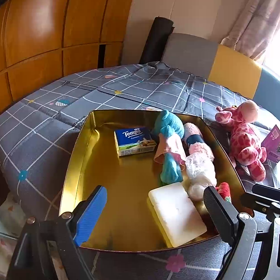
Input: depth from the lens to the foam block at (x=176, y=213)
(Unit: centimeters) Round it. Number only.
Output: 17
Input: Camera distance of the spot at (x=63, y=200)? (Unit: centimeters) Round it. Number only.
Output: 14
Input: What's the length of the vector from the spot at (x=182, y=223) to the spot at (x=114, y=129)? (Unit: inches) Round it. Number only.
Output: 10
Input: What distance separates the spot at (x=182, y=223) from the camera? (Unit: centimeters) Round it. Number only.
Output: 16
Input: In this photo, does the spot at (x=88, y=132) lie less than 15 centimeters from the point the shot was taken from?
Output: no
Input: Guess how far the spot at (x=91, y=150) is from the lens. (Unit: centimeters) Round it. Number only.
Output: 28
